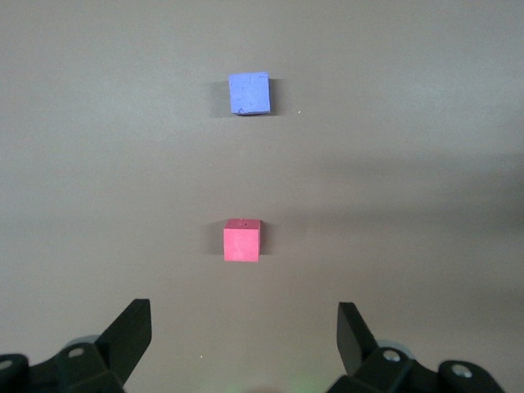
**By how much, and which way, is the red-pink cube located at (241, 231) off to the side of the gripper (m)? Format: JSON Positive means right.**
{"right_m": -0.030}

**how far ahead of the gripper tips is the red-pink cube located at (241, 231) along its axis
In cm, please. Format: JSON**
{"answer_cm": 37.6}

